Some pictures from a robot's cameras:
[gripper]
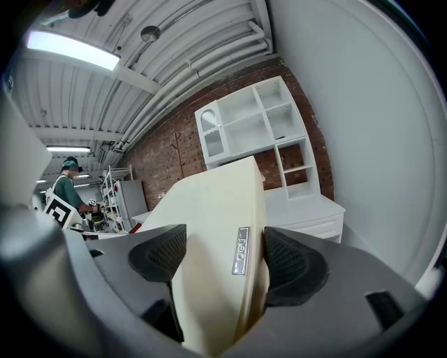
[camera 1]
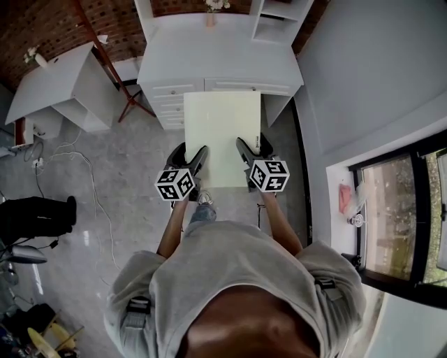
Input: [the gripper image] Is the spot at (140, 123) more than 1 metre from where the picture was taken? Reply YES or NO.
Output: YES
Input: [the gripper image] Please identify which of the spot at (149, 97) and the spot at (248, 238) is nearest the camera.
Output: The spot at (248, 238)
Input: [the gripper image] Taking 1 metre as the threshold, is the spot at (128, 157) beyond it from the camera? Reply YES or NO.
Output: YES
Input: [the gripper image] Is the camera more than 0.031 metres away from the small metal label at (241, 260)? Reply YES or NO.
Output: YES
